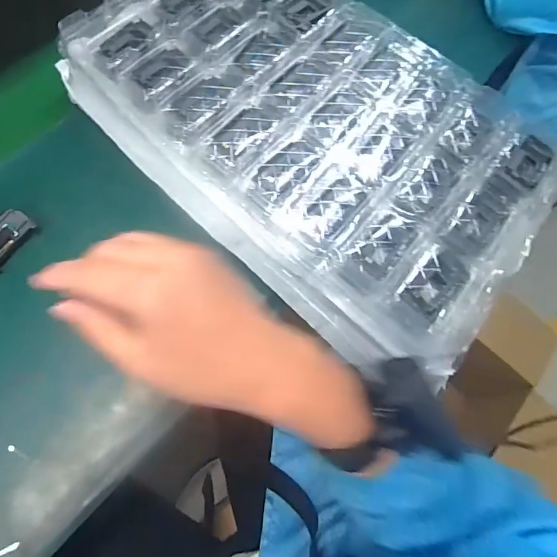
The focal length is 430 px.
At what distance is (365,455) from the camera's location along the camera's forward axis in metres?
0.31

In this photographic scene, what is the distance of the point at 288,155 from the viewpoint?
0.43 m

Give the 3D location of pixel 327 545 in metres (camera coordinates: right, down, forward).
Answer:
(0.045, 0.275, 0.506)

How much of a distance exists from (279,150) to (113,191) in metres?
0.22

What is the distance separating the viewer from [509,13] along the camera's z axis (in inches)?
25.02

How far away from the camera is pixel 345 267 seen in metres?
0.42

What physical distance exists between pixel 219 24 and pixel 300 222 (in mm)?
264

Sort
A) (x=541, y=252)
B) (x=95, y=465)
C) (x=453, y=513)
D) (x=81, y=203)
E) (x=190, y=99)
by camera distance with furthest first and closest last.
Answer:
(x=541, y=252), (x=81, y=203), (x=190, y=99), (x=95, y=465), (x=453, y=513)

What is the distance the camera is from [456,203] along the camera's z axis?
1.469 feet

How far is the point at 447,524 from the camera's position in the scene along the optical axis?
0.33m

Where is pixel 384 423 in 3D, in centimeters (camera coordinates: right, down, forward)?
(6.4, 8.9, 29.9)

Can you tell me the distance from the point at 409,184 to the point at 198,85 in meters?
0.25

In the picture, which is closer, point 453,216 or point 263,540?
point 453,216

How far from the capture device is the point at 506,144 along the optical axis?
48.8 cm

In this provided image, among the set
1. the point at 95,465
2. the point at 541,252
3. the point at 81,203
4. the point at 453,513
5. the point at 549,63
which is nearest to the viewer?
the point at 453,513

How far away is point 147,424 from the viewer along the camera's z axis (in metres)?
0.41

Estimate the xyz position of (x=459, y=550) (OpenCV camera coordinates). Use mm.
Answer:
(114, 174, 330)

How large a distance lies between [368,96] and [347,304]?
0.776ft

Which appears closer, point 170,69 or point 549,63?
point 170,69

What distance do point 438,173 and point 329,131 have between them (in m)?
0.12

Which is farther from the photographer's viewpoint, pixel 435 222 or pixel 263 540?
pixel 263 540

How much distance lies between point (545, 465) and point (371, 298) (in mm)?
818

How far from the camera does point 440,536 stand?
333 millimetres
